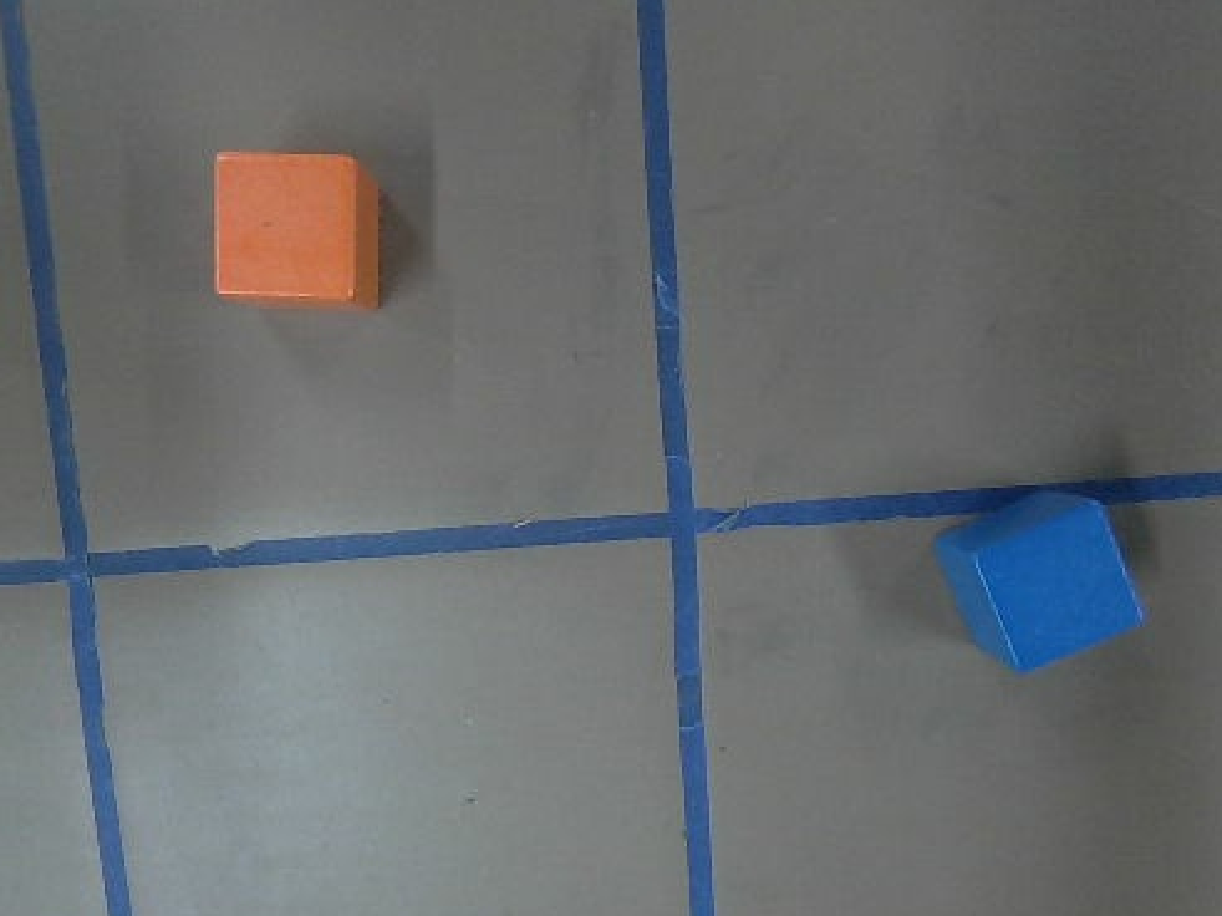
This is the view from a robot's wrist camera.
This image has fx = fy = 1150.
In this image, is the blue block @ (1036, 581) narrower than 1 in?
nope

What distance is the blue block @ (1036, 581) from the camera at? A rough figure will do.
Its depth is about 41 cm.

